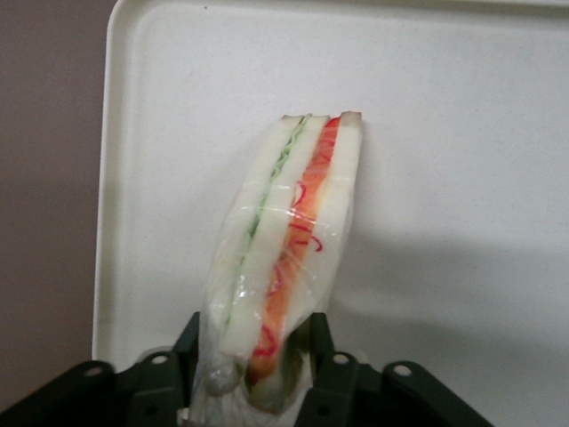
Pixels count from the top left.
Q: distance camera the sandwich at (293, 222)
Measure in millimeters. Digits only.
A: 138
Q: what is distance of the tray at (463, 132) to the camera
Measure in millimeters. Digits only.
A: 188
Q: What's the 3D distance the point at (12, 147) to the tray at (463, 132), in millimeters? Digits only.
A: 286
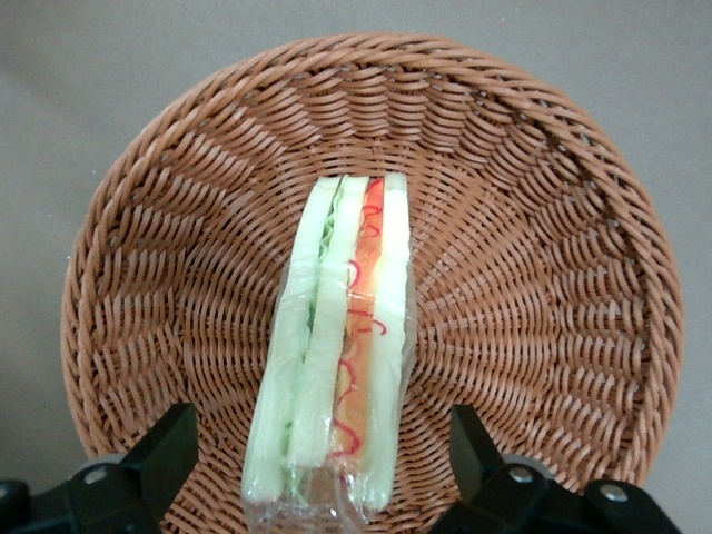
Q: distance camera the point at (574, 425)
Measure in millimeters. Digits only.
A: 231
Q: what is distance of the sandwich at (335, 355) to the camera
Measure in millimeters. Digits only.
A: 153
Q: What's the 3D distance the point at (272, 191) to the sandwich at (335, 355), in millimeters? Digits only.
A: 115
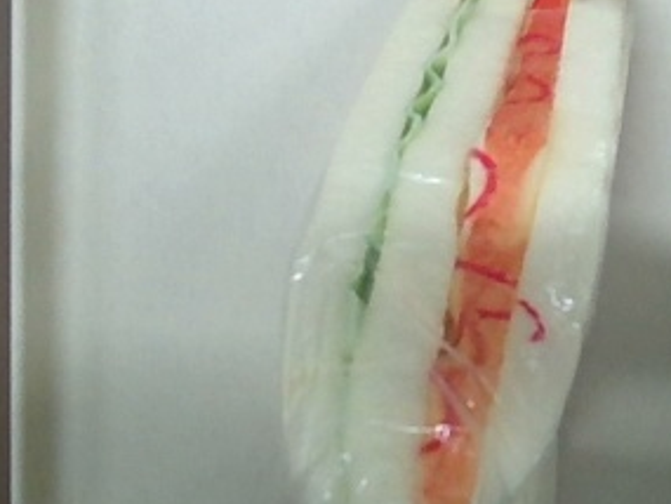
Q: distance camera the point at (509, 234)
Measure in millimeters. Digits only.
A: 137
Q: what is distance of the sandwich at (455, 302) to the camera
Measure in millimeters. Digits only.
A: 134
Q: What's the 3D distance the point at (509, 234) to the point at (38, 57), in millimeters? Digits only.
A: 150
